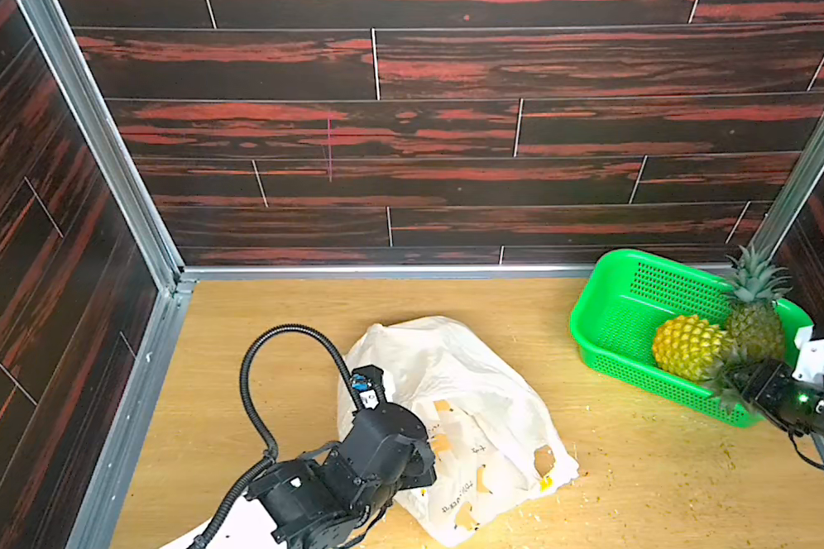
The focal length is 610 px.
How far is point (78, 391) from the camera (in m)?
0.96
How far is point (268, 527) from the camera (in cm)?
50.9
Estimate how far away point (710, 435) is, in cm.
100.6
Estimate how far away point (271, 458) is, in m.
0.58
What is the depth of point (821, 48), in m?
0.91
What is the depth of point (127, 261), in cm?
113.2
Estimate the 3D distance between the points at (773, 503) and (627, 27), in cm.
74.1
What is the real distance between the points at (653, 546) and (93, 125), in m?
1.08
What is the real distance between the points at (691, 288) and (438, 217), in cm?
48.7
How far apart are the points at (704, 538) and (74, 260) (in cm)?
104.8
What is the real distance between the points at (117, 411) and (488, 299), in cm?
71.2
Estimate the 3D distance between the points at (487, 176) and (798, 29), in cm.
50.2
